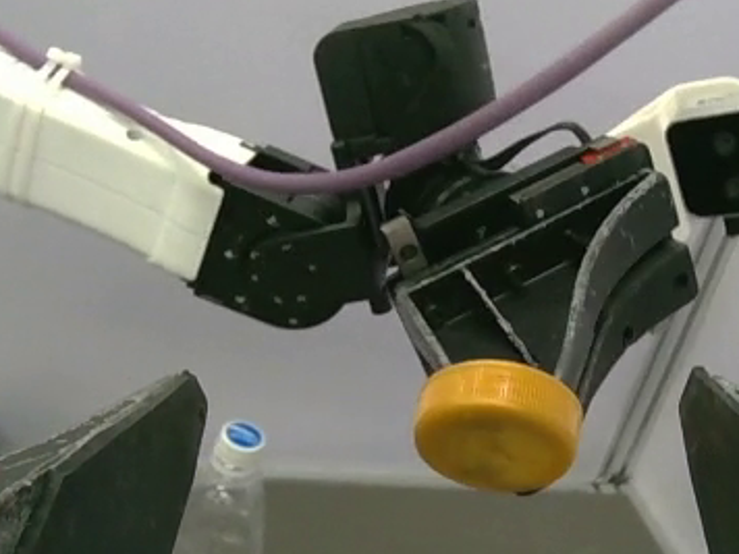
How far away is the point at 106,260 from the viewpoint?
791mm

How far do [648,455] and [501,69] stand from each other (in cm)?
51.6

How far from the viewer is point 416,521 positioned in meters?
0.835

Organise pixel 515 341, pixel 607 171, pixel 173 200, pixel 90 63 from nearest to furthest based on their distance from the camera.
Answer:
pixel 515 341 < pixel 607 171 < pixel 173 200 < pixel 90 63

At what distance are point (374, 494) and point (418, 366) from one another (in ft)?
0.479

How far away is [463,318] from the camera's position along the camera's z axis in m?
0.258

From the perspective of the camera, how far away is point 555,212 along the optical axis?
0.265 m

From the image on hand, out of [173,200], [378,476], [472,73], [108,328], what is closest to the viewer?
[472,73]

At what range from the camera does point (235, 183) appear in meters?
0.343

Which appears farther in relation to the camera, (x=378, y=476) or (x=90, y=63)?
(x=378, y=476)

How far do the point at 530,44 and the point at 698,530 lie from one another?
1.828ft

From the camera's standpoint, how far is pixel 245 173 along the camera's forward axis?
33.8 centimetres

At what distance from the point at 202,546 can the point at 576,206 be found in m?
0.414

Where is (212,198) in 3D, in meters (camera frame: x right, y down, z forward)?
(-0.065, -0.033, 0.353)

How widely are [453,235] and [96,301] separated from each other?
0.608 metres

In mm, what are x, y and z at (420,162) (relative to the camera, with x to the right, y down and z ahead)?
(19, -40, 290)

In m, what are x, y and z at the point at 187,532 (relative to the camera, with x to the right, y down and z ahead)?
(-0.124, 0.177, 0.577)

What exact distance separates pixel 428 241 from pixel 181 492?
0.485 feet

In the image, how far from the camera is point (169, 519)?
0.450 ft

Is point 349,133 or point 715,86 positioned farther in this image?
point 349,133

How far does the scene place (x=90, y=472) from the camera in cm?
10.8

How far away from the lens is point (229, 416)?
2.926 feet
